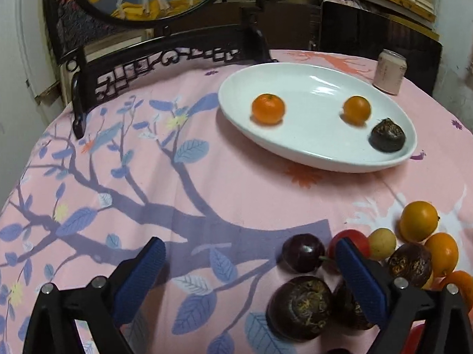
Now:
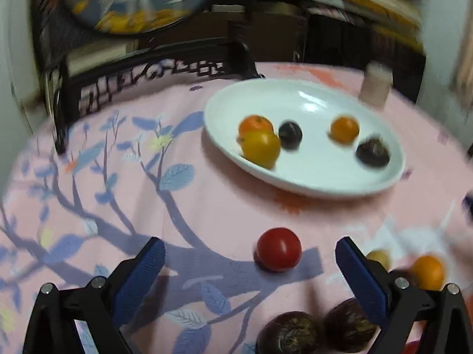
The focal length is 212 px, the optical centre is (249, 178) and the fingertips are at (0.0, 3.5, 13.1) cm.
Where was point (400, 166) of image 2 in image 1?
[412, 146]
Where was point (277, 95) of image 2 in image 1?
[290, 76]
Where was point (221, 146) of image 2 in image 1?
[235, 122]
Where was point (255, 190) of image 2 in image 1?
[267, 163]
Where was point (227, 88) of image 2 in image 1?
[241, 71]
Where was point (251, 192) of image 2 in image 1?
[263, 165]
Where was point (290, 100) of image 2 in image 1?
[303, 81]
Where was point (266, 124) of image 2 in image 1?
[279, 101]
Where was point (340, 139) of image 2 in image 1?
[352, 118]
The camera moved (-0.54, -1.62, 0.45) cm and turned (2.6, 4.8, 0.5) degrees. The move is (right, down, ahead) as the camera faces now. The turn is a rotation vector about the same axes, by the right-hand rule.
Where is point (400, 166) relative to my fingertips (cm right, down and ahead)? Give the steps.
In image 1: (412, 146)
Lens distortion: too large to triangulate
Depth by eye ≈ 19.2 cm
Right of the camera ≈ 16.8 cm
Down from the camera ≈ -1.3 cm
Offset = (right, down, depth) - fingertips = (16.8, -1.3, 19.2) - (0.0, 3.5, 13.1) = (16.8, -4.8, 6.1) cm
Between the fingers? no
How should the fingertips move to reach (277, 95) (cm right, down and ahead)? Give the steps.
In image 1: (290, 76)
Lens distortion: too large to triangulate
Depth by eye ≈ 32.5 cm
Right of the camera ≈ 4.5 cm
Down from the camera ≈ -13.6 cm
Offset = (right, down, depth) - fingertips = (4.5, -13.6, 32.5) - (0.0, 3.5, 13.1) = (4.5, -17.1, 19.4) cm
Between the fingers? no
